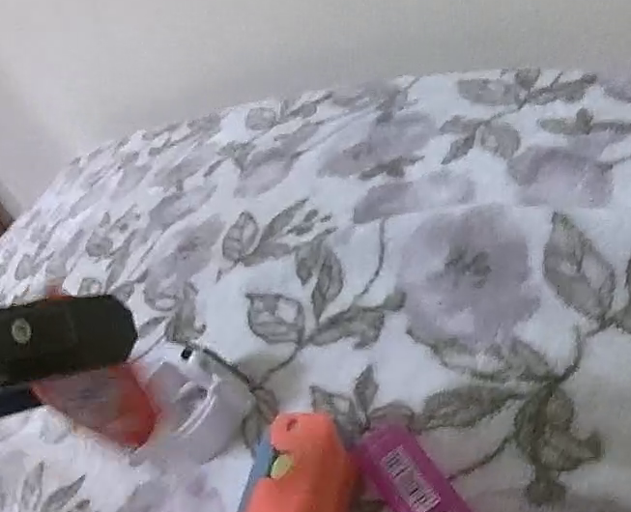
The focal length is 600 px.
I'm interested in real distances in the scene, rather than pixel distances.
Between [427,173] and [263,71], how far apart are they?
0.960 feet

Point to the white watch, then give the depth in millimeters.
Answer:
[200, 415], 235 millimeters

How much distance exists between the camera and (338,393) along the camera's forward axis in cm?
23.2

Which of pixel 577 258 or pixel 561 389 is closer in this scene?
pixel 561 389

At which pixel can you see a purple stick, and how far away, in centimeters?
(427, 502), 16.5 centimeters

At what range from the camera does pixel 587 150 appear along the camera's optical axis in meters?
0.275

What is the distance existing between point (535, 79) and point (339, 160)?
0.133 meters

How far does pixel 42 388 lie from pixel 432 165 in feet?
0.805

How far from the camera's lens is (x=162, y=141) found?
61.9 cm

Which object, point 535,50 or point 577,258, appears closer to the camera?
point 577,258

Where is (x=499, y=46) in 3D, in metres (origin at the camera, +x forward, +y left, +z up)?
(0.391, -0.117, 0.153)

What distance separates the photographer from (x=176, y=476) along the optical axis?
246 mm

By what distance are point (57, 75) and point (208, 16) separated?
38.2 cm

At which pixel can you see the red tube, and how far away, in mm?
[103, 406], 162 mm

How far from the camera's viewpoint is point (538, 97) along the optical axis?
33.6cm

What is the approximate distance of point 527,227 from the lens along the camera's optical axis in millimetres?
239

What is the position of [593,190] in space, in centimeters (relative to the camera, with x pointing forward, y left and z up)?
(25.2, -12.4, 3.5)

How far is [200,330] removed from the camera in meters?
0.316

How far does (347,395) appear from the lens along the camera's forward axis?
0.229m

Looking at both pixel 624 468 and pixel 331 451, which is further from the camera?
pixel 331 451
